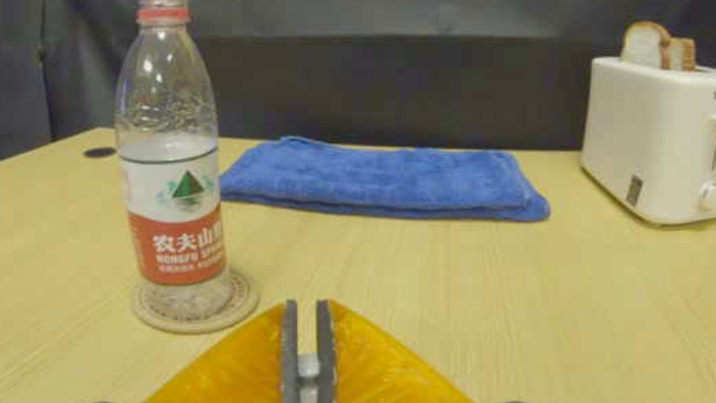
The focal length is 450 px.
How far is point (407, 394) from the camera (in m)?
0.085
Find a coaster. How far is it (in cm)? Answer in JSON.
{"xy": [244, 301], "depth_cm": 27.8}
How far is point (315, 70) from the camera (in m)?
0.673
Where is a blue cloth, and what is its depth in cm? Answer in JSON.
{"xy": [304, 174], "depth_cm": 46.4}
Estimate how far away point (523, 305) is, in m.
0.258
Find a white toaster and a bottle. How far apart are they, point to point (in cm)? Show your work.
White toaster: pixel (668, 116), depth ≈ 30.6 cm
Bottle: pixel (165, 105), depth ≈ 21.7 cm
Difference across the image ≈ 40.5 cm
Depth difference = 30.6 - 21.7 = 8.9 cm
Straight-line distance = √(difference across the image² + depth difference²) = √(40.5² + 8.9²) = 41.5 cm
